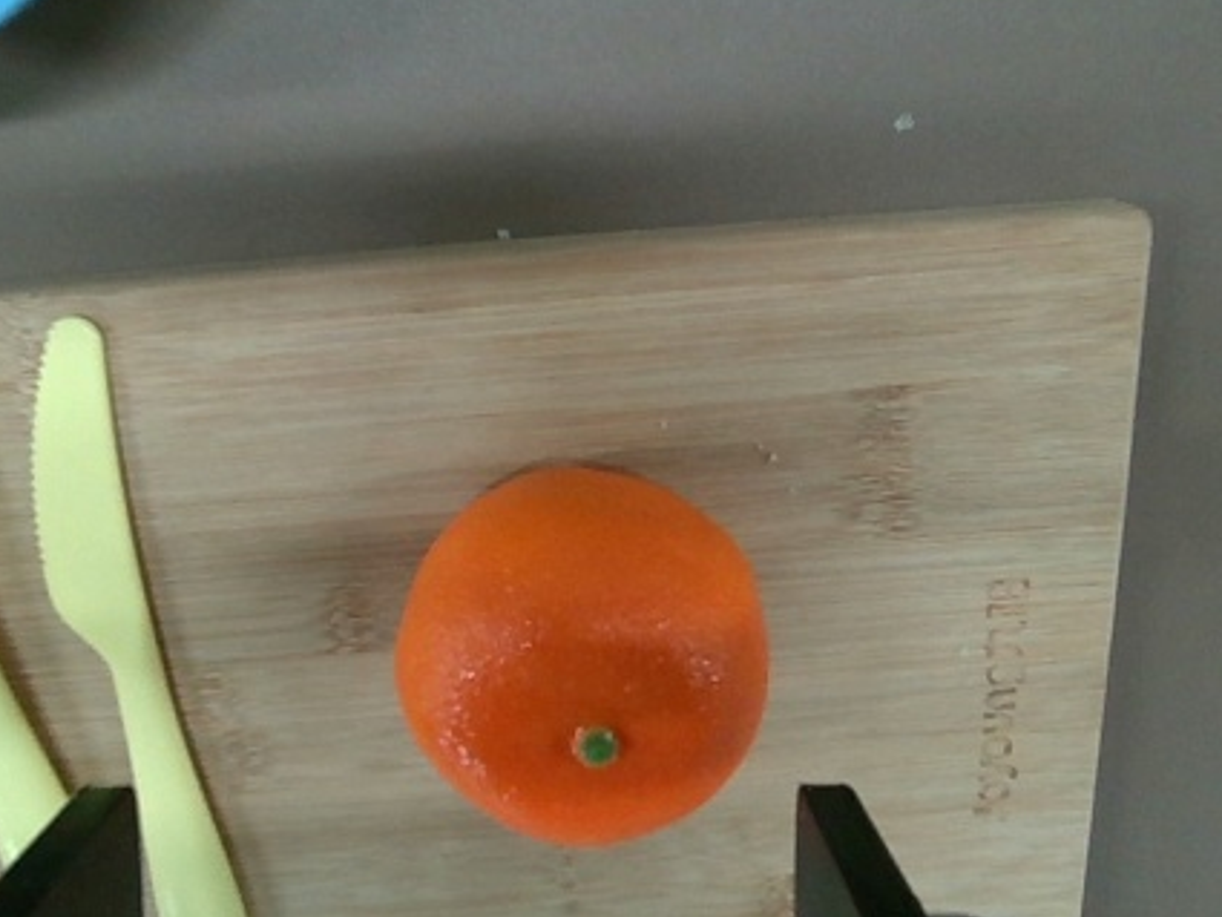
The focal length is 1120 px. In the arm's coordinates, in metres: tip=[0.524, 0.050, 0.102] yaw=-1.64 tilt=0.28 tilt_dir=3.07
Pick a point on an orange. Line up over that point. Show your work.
Orange: pixel (579, 636)
Going straight down, the gripper lands at: (484, 643)
Gap right in the picture: about 0.018 m
Gap up in the picture: about 0.002 m
Picture right, in the arm's axes = (cos(yaw), sin(yaw)) = (cos(-1.64), sin(-1.64)) = (-0.069, -0.998)
Picture up, in the arm's axes = (-sin(yaw), cos(yaw)) = (0.998, -0.069)
Move = gap right * picture right + gap up * picture up = 0.018 * (-0.069, -0.998) + 0.002 * (0.998, -0.069) = (0.001, -0.018) m
Goal = tip + move = (0.524, 0.050) + (0.001, -0.018) = (0.525, 0.032) m
Length of the move = sqrt(0.001^2 + (-0.018)^2) = 0.018 m
Lined up before moving (within 0.02 m)? 0.018 < 0.02, so yes
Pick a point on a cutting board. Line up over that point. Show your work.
Cutting board: pixel (892, 398)
Going straight down, the gripper lands at: (484, 643)
Gap right in the picture: about 0.087 m
Gap up in the picture: about 0.027 m
Picture right, in the arm's axes = (cos(yaw), sin(yaw)) = (cos(-1.64), sin(-1.64)) = (-0.069, -0.998)
Picture up, in the arm's axes = (-sin(yaw), cos(yaw)) = (0.998, -0.069)
Move = gap right * picture right + gap up * picture up = 0.087 * (-0.069, -0.998) + 0.027 * (0.998, -0.069) = (0.021, -0.089) m
Goal = tip + move = (0.524, 0.050) + (0.021, -0.089) = (0.545, -0.039) m
Length of the move = sqrt(0.021^2 + (-0.089)^2) = 0.091 m
Lined up before moving (within 0.02 m)? 0.091 >= 0.02, so no
